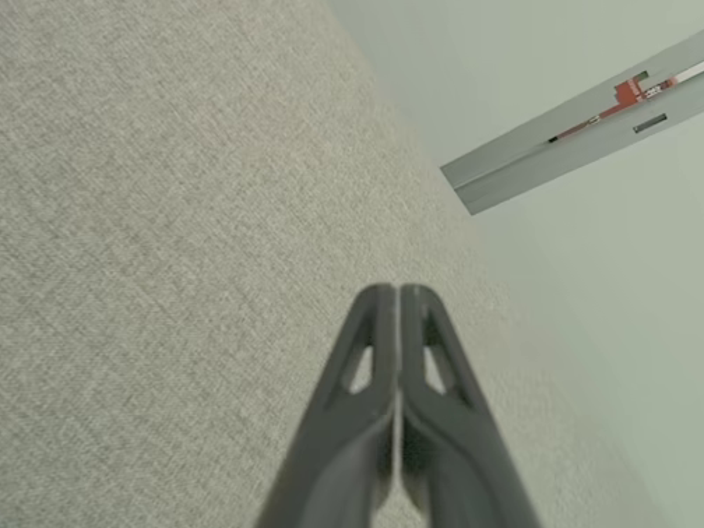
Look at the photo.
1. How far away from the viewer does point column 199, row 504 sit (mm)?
192 mm
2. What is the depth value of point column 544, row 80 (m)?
0.716 m
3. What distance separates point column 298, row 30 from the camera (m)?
0.354 m
